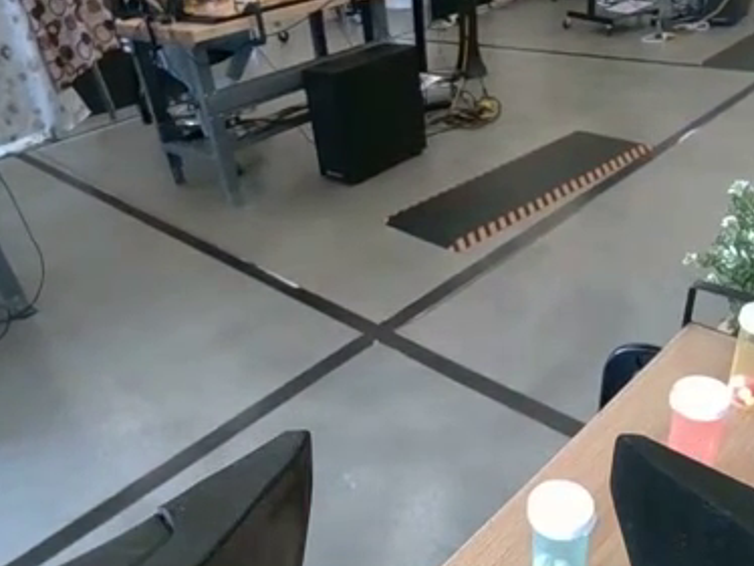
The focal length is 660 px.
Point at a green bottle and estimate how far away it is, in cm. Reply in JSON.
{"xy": [559, 544], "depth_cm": 27.0}
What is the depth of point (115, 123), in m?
4.672
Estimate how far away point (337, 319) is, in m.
2.326
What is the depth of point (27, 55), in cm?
400.5
